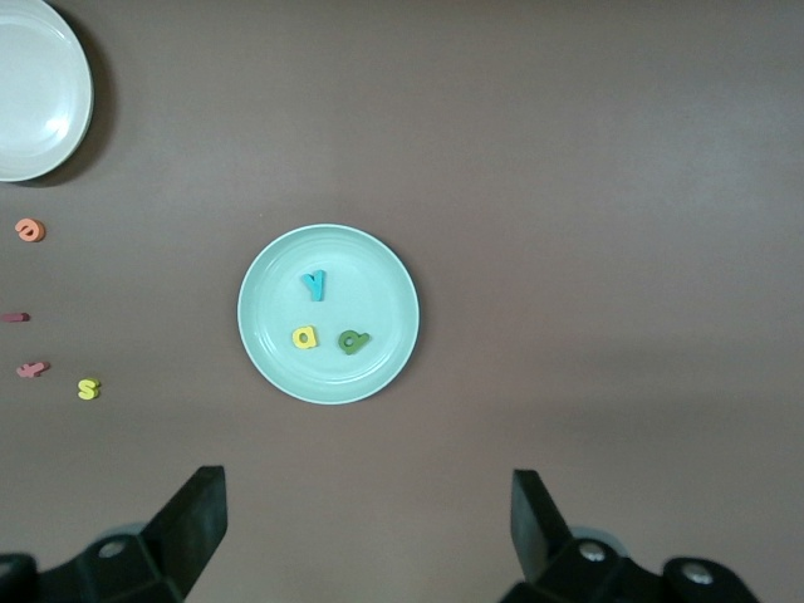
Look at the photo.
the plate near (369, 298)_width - 19.8 cm
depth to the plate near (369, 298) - 54.6 cm
